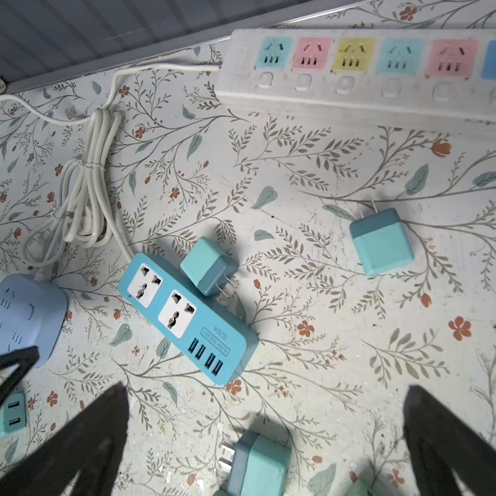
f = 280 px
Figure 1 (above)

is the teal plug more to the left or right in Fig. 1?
right
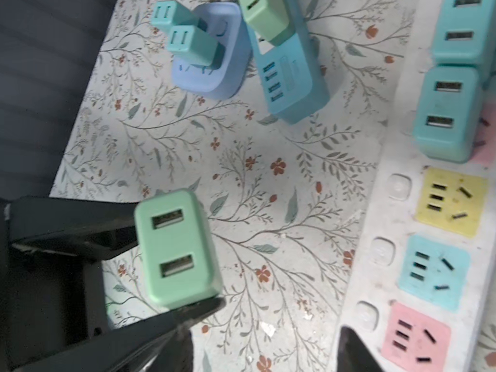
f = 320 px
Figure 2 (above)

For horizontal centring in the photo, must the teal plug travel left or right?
right
